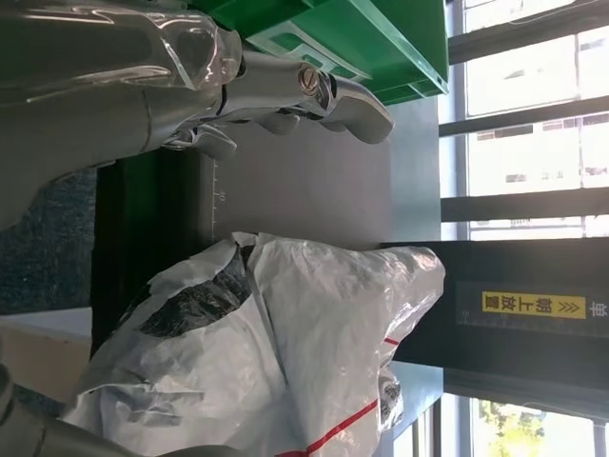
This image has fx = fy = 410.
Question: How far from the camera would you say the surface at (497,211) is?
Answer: 9.6 ft.

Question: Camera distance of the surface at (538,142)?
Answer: 9.4 ft.

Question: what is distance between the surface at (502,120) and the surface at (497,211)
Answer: 2.1 ft.

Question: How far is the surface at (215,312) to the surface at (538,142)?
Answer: 10.5 ft.

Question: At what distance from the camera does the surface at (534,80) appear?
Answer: 9.4 ft.

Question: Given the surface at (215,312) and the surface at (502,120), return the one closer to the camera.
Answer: The surface at (215,312).

